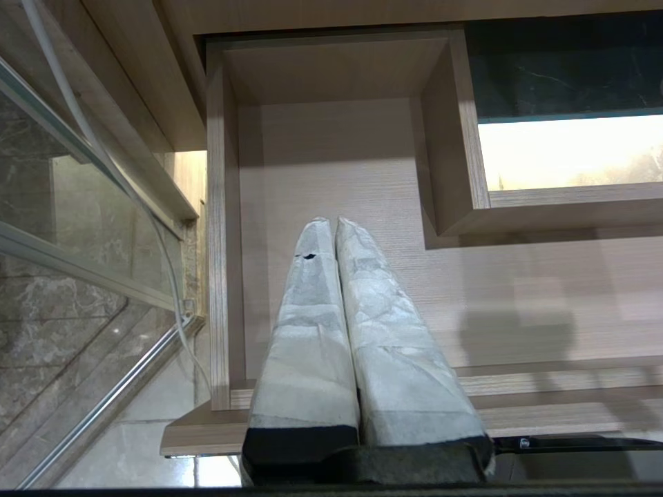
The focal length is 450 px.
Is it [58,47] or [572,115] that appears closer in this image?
[58,47]

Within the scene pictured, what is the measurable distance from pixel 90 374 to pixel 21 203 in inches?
21.07

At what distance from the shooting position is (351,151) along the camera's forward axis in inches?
24.17

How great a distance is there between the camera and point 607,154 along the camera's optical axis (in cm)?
67.9

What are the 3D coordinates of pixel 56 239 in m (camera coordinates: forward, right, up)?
(0.360, -0.233, 0.007)

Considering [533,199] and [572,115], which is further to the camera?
[572,115]

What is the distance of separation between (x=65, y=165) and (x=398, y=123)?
1.386 feet

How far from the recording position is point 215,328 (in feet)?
1.371

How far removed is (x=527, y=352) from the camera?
0.570 m

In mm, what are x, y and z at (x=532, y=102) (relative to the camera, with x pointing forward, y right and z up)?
(699, 298, 219)

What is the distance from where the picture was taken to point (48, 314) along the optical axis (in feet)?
2.510

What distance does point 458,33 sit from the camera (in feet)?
1.699

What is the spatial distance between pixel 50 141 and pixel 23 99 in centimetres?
4.6

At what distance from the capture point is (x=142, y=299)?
553 millimetres

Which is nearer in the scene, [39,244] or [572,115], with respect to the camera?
[39,244]

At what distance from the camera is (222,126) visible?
465 mm

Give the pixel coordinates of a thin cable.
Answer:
(81,123)

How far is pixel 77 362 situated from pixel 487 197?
0.712 m
